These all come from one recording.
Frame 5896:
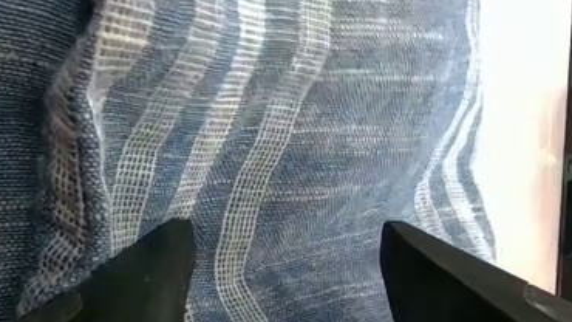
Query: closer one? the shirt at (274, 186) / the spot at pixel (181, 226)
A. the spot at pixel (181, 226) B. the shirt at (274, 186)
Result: A. the spot at pixel (181, 226)
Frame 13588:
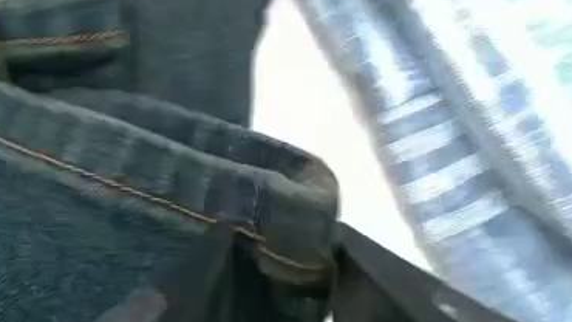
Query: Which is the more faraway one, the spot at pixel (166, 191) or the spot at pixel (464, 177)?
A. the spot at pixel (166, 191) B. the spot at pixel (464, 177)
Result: B. the spot at pixel (464, 177)
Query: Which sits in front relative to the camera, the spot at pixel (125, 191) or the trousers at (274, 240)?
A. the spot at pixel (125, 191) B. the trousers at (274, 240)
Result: B. the trousers at (274, 240)
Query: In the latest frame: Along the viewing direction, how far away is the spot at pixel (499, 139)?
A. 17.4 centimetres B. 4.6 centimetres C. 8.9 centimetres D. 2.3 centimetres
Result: A. 17.4 centimetres
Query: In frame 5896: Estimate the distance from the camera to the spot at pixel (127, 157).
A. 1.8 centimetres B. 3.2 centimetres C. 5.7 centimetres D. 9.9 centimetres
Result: D. 9.9 centimetres
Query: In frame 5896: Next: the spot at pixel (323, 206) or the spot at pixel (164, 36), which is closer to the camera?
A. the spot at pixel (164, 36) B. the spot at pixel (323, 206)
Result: A. the spot at pixel (164, 36)
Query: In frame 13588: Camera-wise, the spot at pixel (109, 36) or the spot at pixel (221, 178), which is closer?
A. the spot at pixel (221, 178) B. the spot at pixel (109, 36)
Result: A. the spot at pixel (221, 178)
